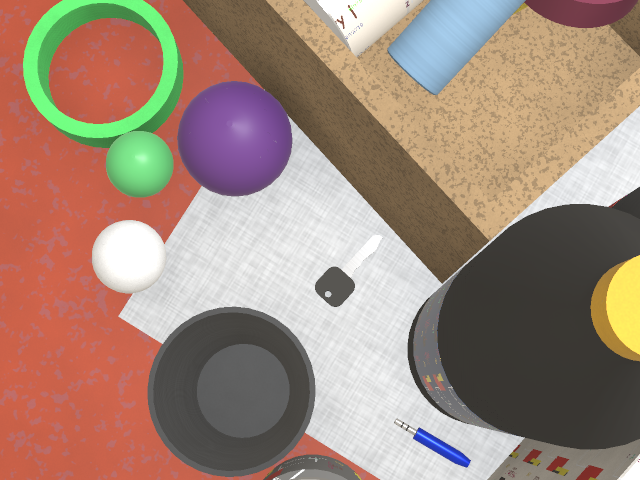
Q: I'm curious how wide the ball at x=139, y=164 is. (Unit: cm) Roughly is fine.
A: 4 centimeters
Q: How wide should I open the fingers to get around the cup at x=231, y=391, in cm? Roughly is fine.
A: 9 centimeters
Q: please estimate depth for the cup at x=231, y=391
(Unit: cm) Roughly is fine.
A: 57 centimeters
